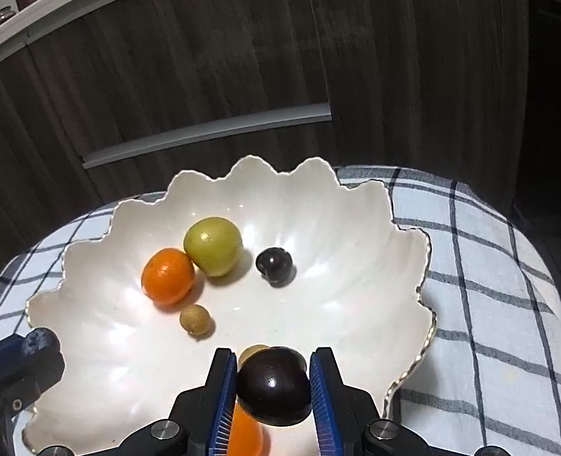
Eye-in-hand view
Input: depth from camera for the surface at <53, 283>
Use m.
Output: About 0.355 meters
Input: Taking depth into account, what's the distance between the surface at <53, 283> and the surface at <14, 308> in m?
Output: About 0.058 meters
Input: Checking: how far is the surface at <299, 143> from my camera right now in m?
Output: About 0.748 meters
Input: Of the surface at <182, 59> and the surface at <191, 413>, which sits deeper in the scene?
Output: The surface at <182, 59>
